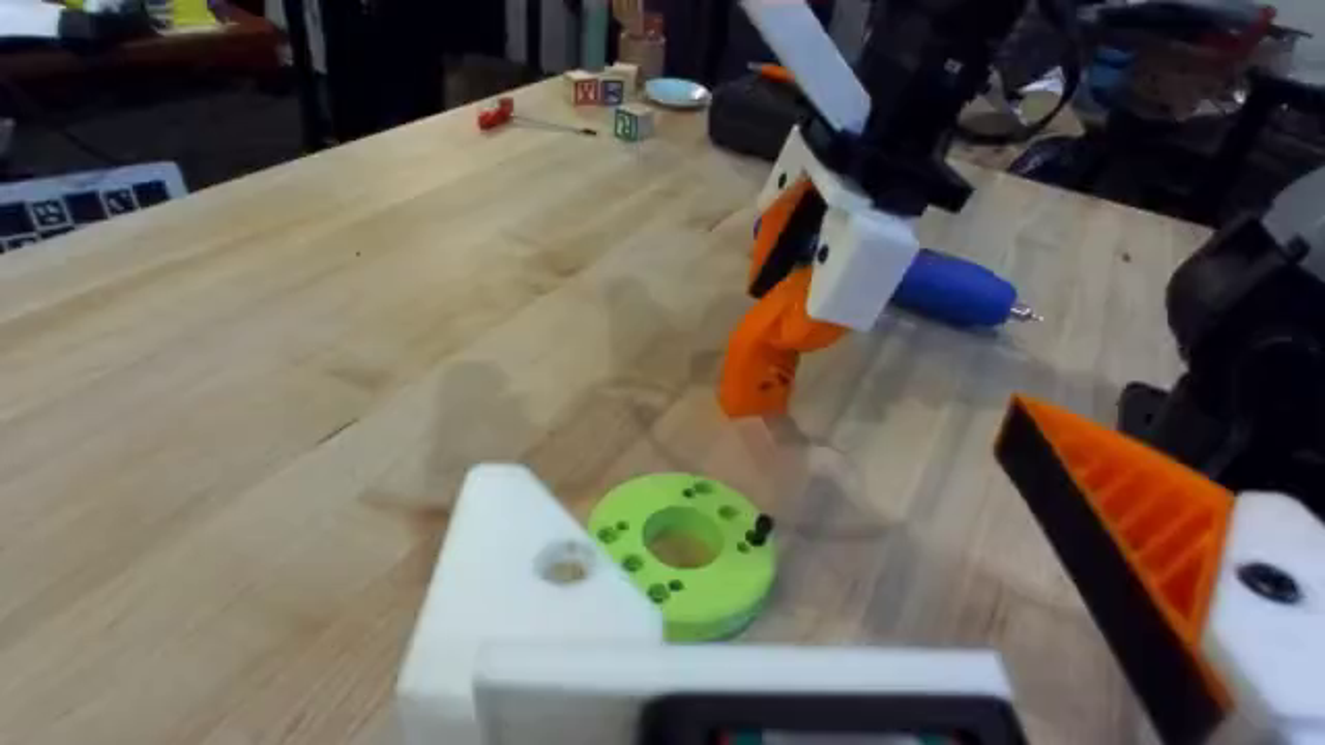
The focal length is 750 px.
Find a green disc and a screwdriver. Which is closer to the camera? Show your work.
Green disc: pixel (673, 518), depth ~ 36.8 cm
Screwdriver: pixel (499, 114), depth ~ 81.8 cm
Comparison: 36.8 < 81.8
Answer: green disc
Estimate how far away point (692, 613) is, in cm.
31.9
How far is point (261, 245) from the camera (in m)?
0.562
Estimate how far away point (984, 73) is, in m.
0.337
